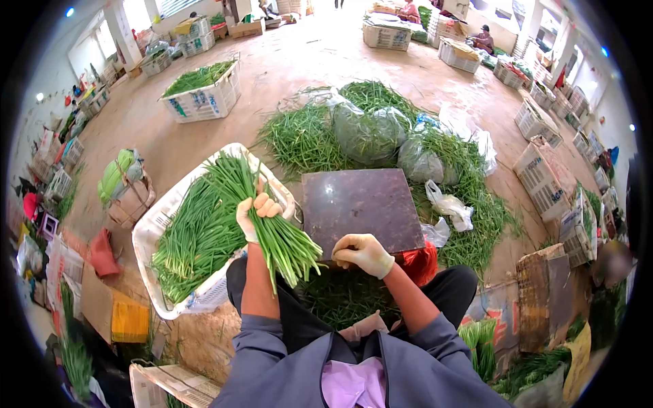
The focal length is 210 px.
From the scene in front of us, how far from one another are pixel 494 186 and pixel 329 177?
1.229m

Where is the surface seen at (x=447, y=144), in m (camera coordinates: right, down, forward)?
(0.678, -0.337, 0.968)

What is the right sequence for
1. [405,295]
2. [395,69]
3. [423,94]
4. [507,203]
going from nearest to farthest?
1. [405,295]
2. [507,203]
3. [423,94]
4. [395,69]

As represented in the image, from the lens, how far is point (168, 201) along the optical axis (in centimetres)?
73.8

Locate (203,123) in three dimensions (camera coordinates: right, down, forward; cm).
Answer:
(-102.0, -69.6, 145.0)

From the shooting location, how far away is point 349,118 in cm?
102.5

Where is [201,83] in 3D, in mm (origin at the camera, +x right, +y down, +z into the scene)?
(-911, -910, 1154)

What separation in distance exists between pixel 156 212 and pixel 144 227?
96mm

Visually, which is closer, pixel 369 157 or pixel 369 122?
pixel 369 122

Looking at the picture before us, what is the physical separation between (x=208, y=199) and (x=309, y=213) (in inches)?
16.30

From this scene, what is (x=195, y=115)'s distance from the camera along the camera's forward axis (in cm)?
137.2

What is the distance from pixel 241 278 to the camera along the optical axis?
0.459 metres

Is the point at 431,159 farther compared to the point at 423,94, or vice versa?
the point at 423,94

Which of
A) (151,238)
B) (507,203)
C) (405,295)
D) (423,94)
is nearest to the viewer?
(405,295)

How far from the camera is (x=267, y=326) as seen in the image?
0.387 metres

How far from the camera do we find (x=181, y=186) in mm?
732

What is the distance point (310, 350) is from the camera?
0.973ft

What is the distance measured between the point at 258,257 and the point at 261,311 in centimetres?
12.3

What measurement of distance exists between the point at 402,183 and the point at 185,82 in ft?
5.620

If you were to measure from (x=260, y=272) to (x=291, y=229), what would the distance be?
0.123 meters

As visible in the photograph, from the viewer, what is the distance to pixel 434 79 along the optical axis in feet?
6.024

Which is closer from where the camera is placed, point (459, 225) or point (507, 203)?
point (459, 225)

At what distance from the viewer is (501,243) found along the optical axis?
3.115 ft
